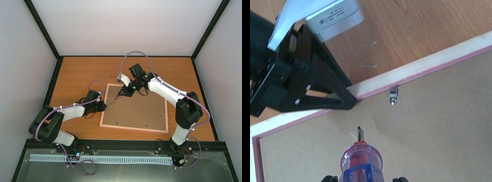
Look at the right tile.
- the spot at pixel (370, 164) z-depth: 4.0 in
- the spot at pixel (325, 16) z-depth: 6.6 in
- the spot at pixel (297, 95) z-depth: 7.9 in
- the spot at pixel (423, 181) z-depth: 8.7 in
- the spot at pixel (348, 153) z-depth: 4.7 in
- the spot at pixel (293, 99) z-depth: 8.0 in
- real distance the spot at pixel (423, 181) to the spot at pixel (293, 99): 5.8 in
